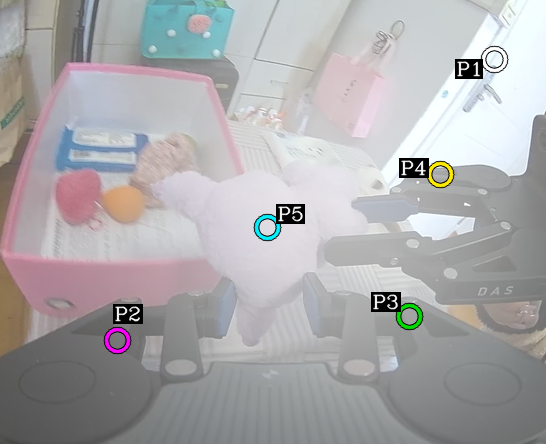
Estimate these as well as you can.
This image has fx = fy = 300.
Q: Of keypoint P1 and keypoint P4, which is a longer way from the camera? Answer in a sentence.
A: Keypoint P1 is the farther one.
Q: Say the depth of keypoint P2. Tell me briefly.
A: Looks like 2.7 inches.
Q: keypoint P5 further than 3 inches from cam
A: Yes.
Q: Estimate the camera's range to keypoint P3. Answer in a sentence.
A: The camera is 3.3 inches from keypoint P3.
